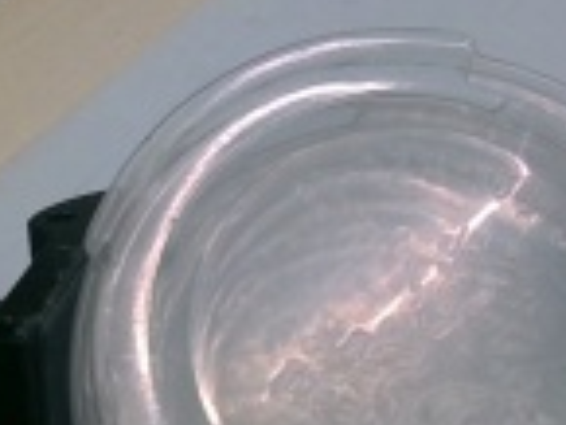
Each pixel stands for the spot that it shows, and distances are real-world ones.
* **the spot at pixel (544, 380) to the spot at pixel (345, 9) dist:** 242 millimeters
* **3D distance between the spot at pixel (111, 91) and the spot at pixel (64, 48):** 48 millimeters
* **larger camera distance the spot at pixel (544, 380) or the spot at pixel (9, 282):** The spot at pixel (9, 282)
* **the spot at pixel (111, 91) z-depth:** 290 millimeters
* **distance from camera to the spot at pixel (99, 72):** 320 millimeters
